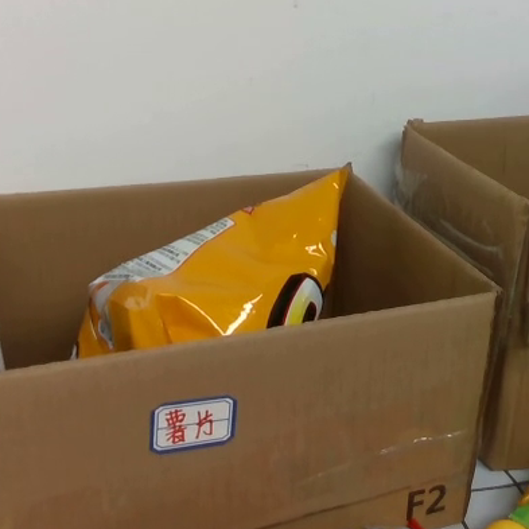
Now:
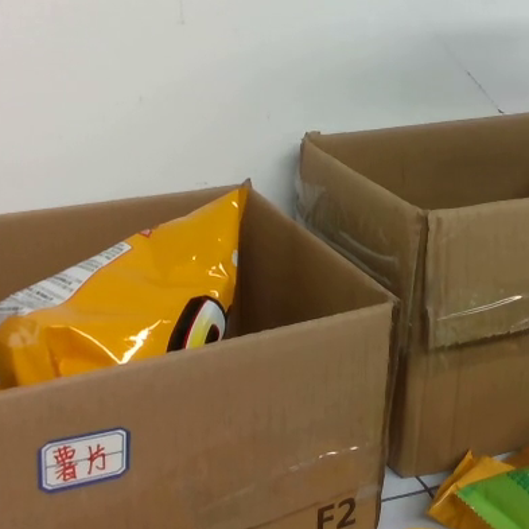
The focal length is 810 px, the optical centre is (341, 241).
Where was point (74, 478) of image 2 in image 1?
[183, 441]
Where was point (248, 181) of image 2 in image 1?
[348, 164]
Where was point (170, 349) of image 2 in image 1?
[270, 324]
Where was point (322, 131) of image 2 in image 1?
[425, 119]
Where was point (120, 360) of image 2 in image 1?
[224, 331]
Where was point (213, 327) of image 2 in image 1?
[311, 305]
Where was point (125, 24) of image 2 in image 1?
[241, 5]
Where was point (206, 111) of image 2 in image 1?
[312, 93]
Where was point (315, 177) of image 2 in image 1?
[417, 163]
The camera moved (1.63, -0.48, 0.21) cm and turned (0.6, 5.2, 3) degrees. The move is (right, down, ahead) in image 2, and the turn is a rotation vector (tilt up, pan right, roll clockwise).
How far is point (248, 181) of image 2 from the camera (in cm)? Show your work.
Same point in image 1: (348, 164)
Lens distortion: small
With the camera's turn undone = (348, 164) rotated by (-0.6, -5.2, -3) degrees = (271, 174)
Parallax in x = 271 - 248 = 23 px
Pixels from centre = 271 - 341 = -70 px
Depth = (focal length × move right - pixels from centre × move ahead) / parallax = (810 × 1.63 - (-70) × 0.21) / 23 = (1320.3 - (-14.7)) / 23 = 1335 / 23 = 58.0 cm
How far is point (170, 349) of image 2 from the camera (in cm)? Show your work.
Same point in image 1: (270, 324)
Lens distortion: small
With the camera's turn undone = (270, 324) rotated by (-0.6, -5.2, -3) degrees = (200, 339)
Parallax in x = 200 - 170 = 30 px
Pixels from centre = 200 - 341 = -141 px
Depth = (focal length × move right - pixels from centre × move ahead) / parallax = (810 × 1.63 - (-141) × 0.21) / 30 = (1320.3 - (-29.61)) / 30 = 1349.91 / 30 = 45.0 cm
